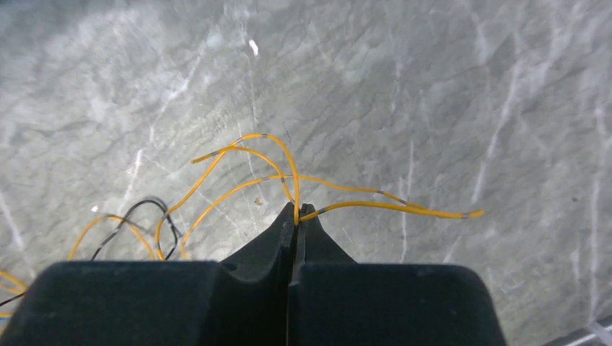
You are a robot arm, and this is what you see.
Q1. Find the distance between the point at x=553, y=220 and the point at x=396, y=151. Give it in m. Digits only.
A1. 0.117

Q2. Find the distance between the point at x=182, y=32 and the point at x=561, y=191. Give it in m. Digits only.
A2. 0.237

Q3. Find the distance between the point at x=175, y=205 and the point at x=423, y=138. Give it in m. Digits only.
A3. 0.149

